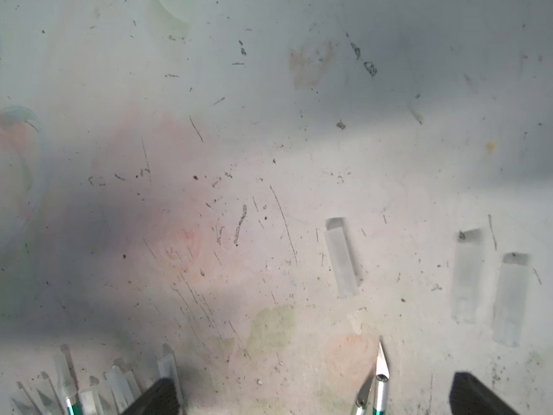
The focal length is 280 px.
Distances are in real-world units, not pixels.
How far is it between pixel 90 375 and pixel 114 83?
250mm

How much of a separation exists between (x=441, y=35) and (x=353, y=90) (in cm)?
5.1

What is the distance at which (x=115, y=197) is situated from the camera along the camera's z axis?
0.803ft

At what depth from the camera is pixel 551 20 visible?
128 millimetres

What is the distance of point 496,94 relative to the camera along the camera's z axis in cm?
13.9

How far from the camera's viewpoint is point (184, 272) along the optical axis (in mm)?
228

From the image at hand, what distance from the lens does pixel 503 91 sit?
0.453 ft

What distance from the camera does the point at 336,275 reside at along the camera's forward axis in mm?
182

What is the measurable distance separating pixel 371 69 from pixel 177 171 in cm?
14.7

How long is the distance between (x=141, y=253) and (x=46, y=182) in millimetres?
110

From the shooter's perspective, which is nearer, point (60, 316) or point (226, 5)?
point (226, 5)

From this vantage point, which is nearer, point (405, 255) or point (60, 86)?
point (405, 255)

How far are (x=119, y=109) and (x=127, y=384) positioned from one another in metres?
0.214

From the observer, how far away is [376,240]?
0.170 metres

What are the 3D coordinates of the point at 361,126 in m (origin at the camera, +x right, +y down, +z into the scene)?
(0.051, -0.044, 0.167)

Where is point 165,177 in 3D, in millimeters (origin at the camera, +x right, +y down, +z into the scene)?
(-81, -20, 224)

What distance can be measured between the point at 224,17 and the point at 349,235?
0.151 meters

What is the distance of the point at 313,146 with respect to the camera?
0.587 feet

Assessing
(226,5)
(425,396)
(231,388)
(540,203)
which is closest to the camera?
(540,203)

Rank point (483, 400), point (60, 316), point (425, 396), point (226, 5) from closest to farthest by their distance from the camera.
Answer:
point (483, 400)
point (425, 396)
point (226, 5)
point (60, 316)

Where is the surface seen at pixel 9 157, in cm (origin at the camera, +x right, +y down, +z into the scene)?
(-23.6, -4.0, 28.5)

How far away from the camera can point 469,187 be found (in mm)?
148

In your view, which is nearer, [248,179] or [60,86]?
[248,179]
